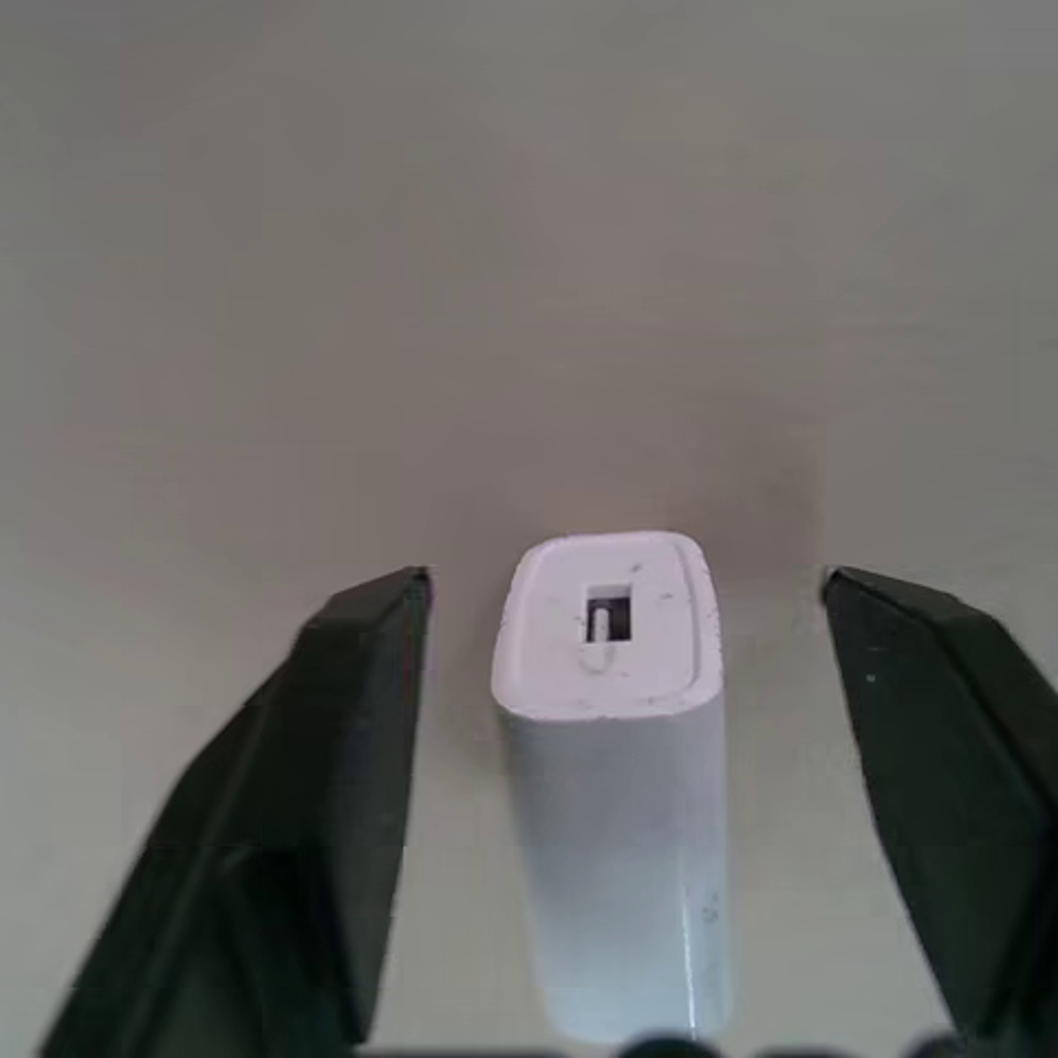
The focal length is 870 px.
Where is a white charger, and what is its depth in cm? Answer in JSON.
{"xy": [613, 750], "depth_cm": 8.7}
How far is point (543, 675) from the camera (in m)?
0.092
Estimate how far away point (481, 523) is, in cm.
11.8
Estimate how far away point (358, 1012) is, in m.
0.079
